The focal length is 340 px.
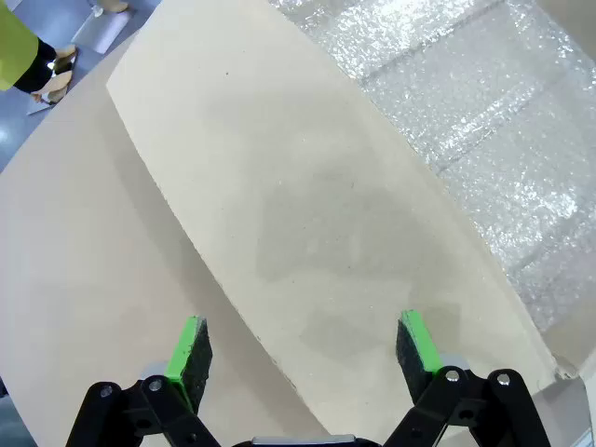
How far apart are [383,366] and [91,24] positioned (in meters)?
2.11

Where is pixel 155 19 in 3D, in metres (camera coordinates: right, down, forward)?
(-0.103, -0.152, 0.197)

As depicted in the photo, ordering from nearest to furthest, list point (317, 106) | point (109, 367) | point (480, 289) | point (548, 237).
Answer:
point (480, 289) < point (317, 106) < point (548, 237) < point (109, 367)

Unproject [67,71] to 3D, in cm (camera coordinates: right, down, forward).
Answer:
(-119.0, -81.5, 132.2)

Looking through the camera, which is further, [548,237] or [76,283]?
[76,283]

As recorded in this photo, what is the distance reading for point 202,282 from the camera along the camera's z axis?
0.823 ft

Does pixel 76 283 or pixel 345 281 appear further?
pixel 76 283

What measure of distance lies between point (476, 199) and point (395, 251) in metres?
0.11

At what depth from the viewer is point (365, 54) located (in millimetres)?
242

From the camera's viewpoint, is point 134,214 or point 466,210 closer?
point 466,210

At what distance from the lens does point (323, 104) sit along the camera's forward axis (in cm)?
15.8

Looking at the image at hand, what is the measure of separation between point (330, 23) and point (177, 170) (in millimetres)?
178

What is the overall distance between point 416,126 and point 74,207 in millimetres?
311

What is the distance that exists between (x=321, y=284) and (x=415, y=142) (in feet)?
0.44

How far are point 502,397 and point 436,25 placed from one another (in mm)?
280

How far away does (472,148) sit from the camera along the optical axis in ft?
0.74

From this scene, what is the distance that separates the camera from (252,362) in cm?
24.0

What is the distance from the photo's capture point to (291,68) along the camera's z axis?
0.534 feet

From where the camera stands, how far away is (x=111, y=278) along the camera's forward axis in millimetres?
262

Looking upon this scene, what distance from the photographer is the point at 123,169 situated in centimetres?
27.1

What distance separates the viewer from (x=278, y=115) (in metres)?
0.17

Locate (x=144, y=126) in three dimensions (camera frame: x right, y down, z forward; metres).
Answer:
(-0.104, -0.070, 0.208)

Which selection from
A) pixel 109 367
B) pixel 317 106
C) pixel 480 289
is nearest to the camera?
pixel 480 289
